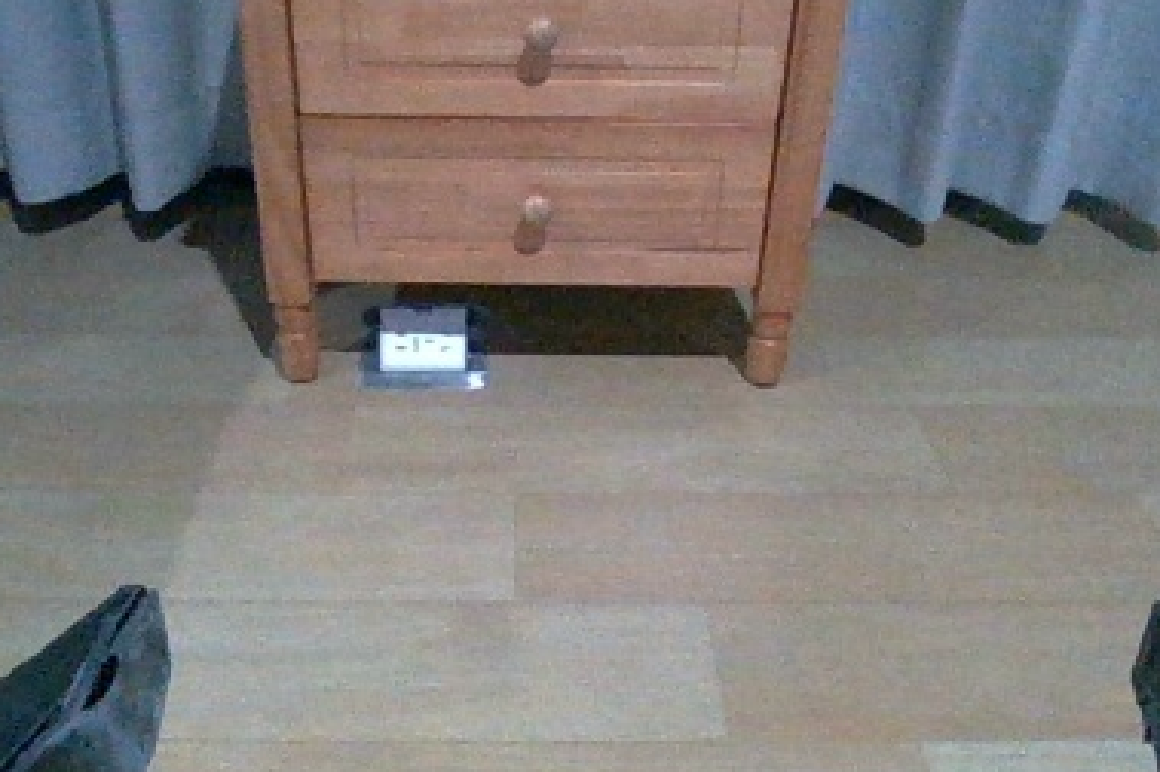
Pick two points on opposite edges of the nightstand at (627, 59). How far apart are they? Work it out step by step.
Real size ≈ 44.2 cm
Edge pixels: (242, 54), (836, 62)
Size in the image = √((836 - 242)² + (62 - 54)²) = 594 px
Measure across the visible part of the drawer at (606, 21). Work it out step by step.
Real size ≈ 36.5 cm
Edge pixels: (293, 16), (789, 25)
Size in the image = √((789 - 293)² + (25 - 16)²) = 496 px
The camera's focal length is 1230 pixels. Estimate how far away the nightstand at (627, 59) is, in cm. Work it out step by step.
Depth = focal length · real size / size in the image = 1230 · 44.2 / 594 = 91.5 cm
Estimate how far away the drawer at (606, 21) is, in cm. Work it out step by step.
Depth = focal length · real size / size in the image = 1230 · 36.5 / 496 = 90.5 cm
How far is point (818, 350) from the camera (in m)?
1.182
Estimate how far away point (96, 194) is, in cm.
151.6
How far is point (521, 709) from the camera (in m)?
0.787
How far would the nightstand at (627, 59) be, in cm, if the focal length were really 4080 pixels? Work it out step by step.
Depth = focal length · real size / size in the image = 4080 · 44.2 / 594 = 303.6 cm
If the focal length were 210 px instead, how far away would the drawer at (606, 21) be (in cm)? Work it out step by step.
Depth = focal length · real size / size in the image = 210 · 36.5 / 496 = 15.5 cm
